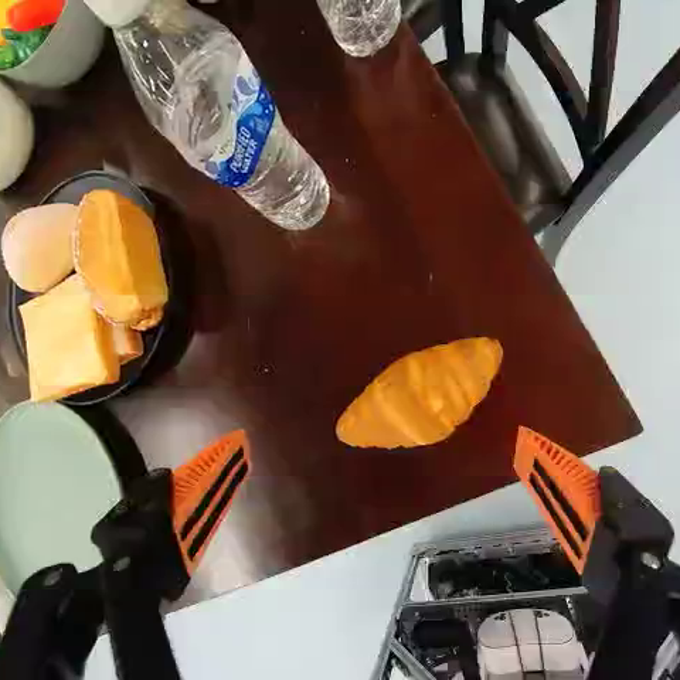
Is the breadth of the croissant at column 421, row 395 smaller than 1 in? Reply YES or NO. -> NO.
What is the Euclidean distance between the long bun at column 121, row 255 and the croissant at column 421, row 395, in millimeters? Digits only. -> 303
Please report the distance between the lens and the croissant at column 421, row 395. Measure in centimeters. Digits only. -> 24.4
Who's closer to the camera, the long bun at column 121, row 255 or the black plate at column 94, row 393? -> long bun
